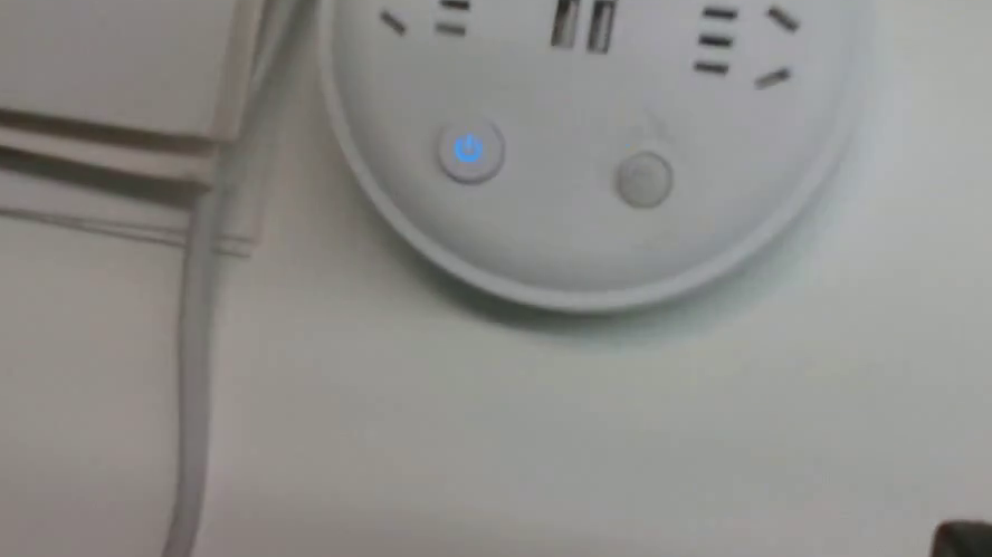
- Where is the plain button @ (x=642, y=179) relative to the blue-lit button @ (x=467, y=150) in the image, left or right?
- right
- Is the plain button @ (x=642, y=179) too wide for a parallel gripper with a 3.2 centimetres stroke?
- no
